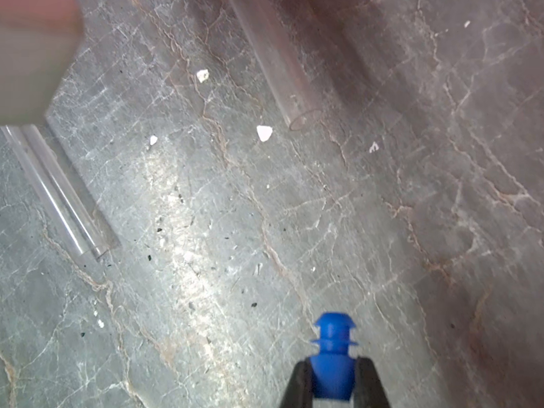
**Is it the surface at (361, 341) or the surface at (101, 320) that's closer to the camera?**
The surface at (361, 341)

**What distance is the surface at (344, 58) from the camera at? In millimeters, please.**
178 mm

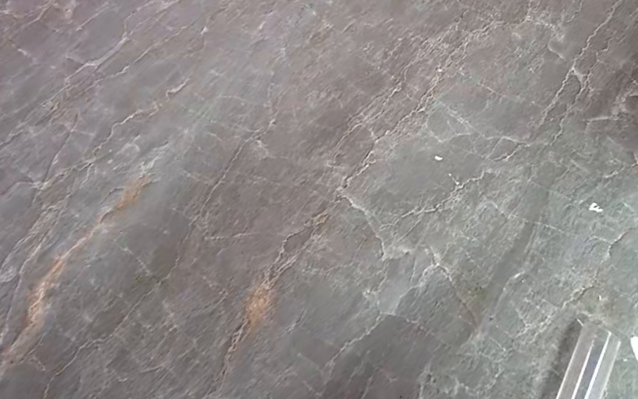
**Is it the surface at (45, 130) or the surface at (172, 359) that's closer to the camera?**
The surface at (172, 359)

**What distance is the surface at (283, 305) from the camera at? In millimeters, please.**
263 mm

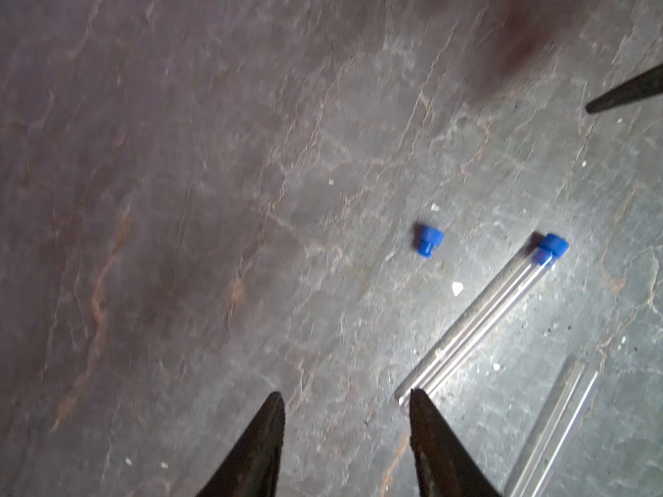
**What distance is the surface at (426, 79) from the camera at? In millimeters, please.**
205 mm

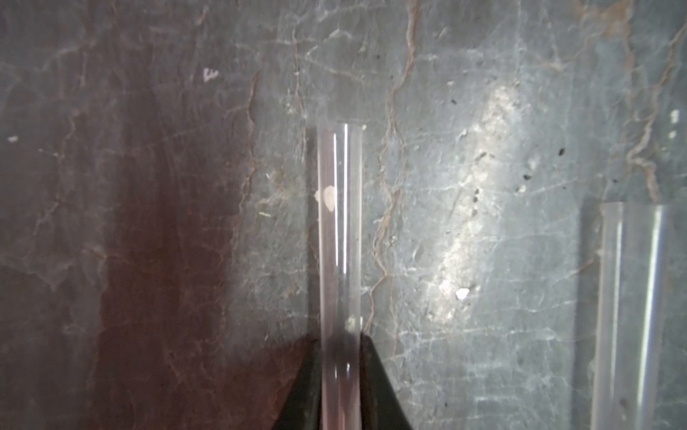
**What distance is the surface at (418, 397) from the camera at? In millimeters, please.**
100 mm

